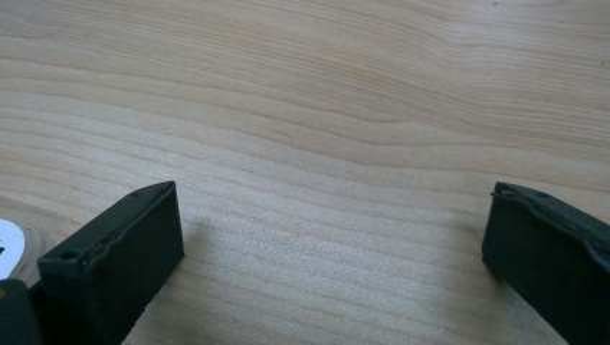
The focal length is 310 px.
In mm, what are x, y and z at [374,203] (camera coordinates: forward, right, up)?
(102, 23, -10)

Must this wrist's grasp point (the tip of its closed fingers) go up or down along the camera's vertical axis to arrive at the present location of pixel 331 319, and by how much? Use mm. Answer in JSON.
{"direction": "down", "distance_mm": 35}

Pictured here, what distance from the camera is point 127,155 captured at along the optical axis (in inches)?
4.34

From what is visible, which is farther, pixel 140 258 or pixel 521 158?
pixel 521 158

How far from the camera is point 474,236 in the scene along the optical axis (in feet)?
0.318

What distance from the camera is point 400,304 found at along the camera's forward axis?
8.8cm

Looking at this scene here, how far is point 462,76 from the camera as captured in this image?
0.127 meters

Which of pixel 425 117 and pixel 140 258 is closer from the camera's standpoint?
pixel 140 258

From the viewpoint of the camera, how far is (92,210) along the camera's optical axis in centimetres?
10.1

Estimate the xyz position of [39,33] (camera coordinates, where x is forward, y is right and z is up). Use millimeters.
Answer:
(139, -118, 62)

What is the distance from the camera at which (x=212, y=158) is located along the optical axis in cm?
11.0

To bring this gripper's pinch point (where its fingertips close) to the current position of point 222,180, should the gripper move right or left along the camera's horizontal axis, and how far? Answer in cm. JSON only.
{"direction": "left", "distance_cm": 3.7}

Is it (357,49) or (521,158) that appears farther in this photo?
(357,49)

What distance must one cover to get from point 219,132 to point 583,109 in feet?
0.454

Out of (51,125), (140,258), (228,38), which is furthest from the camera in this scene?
(228,38)

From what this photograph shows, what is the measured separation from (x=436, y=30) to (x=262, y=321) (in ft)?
0.448

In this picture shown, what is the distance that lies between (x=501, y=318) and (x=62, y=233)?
133 millimetres

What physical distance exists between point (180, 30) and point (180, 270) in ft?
0.346

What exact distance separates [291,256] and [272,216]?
0.56 inches

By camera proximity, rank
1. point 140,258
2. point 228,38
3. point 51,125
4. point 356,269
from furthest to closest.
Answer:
point 228,38 > point 51,125 > point 356,269 > point 140,258

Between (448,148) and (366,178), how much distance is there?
1.29 inches

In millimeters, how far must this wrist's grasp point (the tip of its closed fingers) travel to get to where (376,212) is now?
19

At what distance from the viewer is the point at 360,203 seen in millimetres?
102

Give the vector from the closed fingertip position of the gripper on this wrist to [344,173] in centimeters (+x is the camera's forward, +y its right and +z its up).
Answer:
(-0.5, 0.5, 0.6)

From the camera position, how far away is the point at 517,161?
109 mm

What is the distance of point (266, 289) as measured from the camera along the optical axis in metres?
0.090

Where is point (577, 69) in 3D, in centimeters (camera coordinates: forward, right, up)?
(12.8, 11.3, 4.2)
